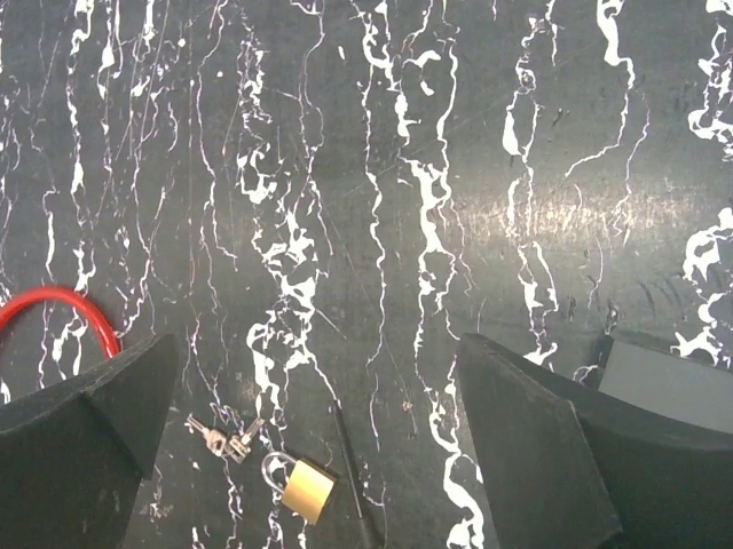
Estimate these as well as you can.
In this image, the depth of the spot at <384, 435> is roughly 35 centimeters.
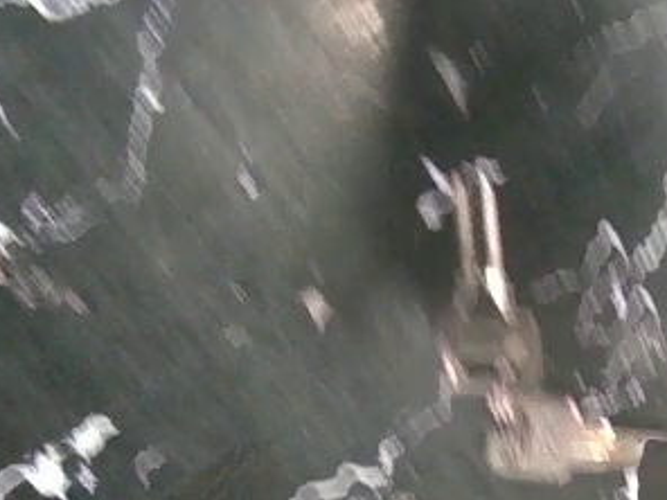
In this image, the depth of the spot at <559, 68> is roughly 16 centimeters.
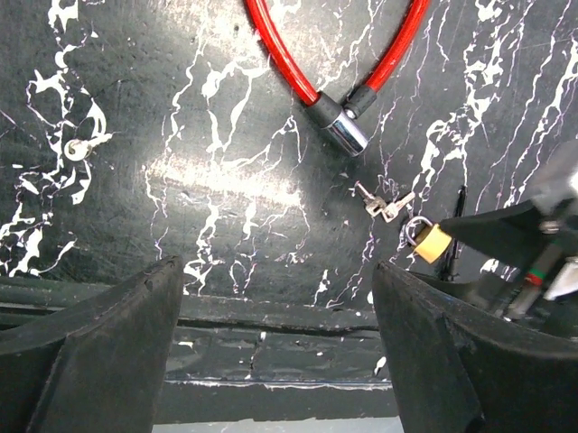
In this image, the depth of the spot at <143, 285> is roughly 11 centimeters.
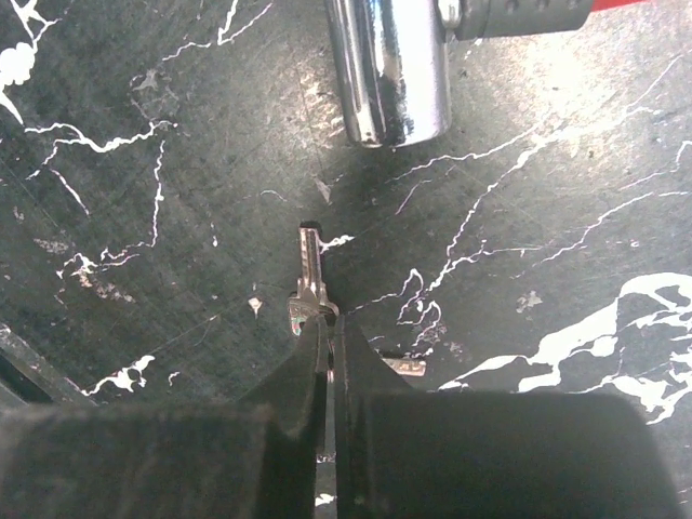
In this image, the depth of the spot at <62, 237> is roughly 16 centimeters.
